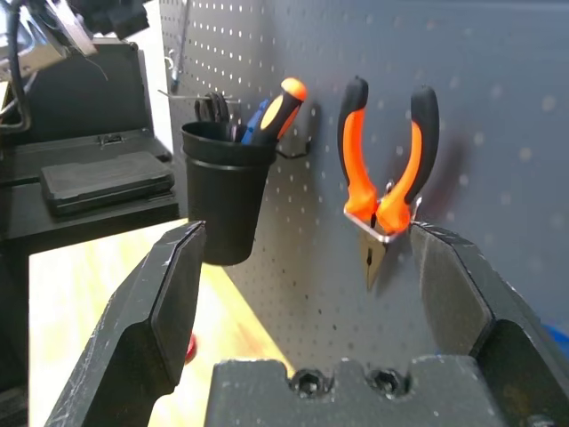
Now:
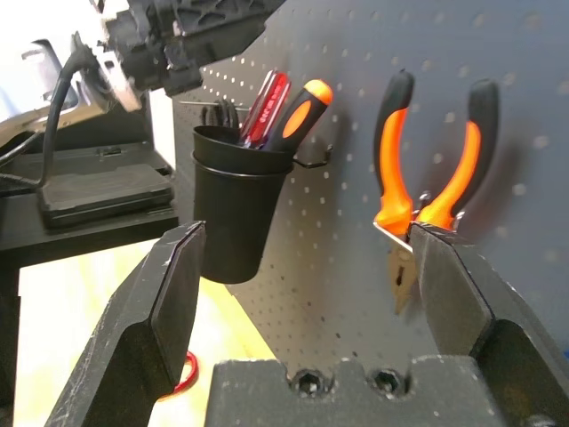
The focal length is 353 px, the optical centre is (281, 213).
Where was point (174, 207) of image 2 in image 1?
[174, 193]
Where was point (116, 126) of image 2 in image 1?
[116, 114]
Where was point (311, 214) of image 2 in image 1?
[296, 201]
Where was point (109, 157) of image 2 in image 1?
[110, 144]
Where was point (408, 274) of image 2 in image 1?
[376, 255]
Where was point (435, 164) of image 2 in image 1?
[397, 155]
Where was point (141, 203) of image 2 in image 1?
[142, 190]
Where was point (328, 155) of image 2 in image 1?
[308, 146]
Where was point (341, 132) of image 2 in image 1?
[319, 125]
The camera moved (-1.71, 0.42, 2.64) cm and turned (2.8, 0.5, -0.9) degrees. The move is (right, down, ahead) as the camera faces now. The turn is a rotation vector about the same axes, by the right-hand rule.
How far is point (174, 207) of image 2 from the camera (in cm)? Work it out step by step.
In image 1: (174, 193)
Lens distortion: small
With the camera's turn undone = (174, 193) rotated by (-2.8, -0.5, 0.9) degrees = (171, 209)
Parallax in x = 171 − 174 = -3 px, too small to triangulate
Depth ≈ 104.1 cm
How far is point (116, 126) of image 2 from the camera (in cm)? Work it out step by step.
In image 1: (116, 114)
Lens distortion: small
With the camera's turn undone = (116, 114) rotated by (-2.8, -0.5, 0.9) degrees = (116, 129)
Parallax in y = 129 − 126 = 3 px, too small to triangulate
Depth ≈ 139.4 cm
